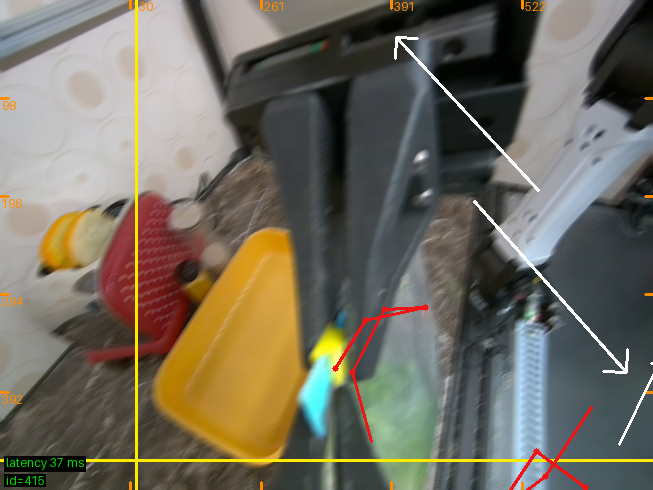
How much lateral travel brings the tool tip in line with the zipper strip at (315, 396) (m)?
0.003 metres left

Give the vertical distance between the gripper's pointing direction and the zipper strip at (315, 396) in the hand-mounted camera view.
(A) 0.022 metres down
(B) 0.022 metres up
B

